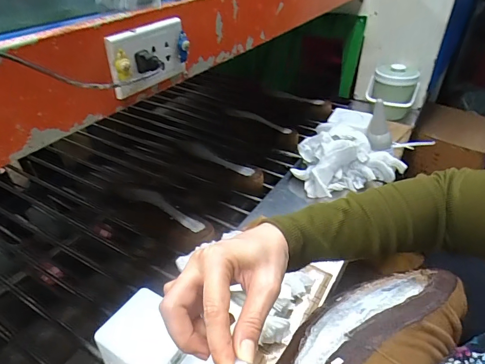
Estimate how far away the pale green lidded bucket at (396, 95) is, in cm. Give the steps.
Endpoints: (393, 63), (393, 120)
Physical span ≈ 19.4 cm
Apparent span = 120 - 63 = 57 px
Focal length ≈ 350 px
Distance from the camera = focal length * physical span / apparent span = 350 * 19.4 / 57 = 119.1 cm
